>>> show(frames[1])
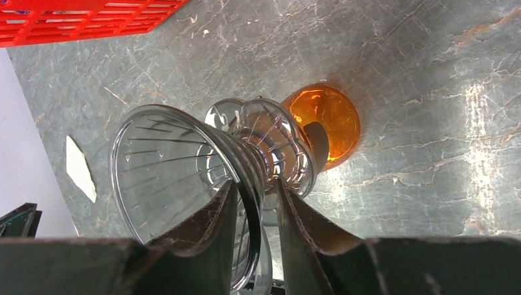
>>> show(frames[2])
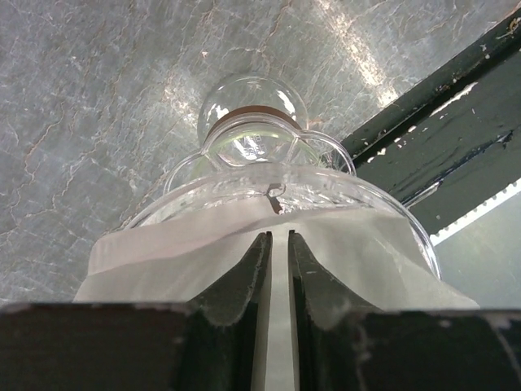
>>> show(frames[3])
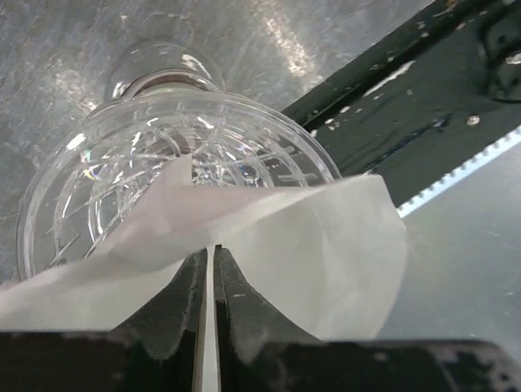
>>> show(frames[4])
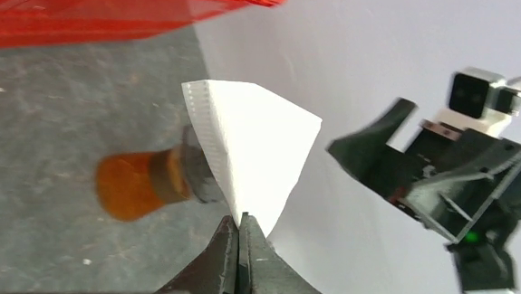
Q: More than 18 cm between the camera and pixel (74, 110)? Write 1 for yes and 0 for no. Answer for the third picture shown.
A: 1
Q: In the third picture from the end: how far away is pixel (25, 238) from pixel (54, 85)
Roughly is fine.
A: ~15 cm
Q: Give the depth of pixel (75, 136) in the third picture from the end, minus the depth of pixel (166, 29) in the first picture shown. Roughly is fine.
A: -10 cm
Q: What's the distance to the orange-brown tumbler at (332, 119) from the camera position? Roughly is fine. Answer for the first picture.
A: ~28 cm
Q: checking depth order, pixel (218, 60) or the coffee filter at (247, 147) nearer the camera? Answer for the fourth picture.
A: the coffee filter at (247, 147)
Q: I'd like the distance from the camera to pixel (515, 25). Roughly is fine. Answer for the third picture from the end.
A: ~27 cm
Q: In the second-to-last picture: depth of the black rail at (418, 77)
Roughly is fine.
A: ~35 cm
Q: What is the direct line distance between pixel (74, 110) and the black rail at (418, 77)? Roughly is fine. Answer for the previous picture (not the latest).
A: ~27 cm
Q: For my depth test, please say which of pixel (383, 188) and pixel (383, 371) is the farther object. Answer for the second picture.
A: pixel (383, 188)
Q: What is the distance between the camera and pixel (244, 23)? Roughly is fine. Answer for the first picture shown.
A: ~32 cm
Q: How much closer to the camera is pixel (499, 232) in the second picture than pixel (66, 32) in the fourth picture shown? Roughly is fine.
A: 6 cm
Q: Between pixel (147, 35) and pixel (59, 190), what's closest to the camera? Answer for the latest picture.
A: pixel (59, 190)
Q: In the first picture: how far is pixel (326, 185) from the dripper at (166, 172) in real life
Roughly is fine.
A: ~20 cm
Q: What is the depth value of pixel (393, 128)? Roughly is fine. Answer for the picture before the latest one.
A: ~36 cm
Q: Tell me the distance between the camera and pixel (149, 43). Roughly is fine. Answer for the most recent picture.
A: ~67 cm
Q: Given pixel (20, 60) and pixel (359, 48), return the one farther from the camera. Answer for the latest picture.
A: pixel (359, 48)
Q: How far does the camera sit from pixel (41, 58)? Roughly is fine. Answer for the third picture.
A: ~28 cm
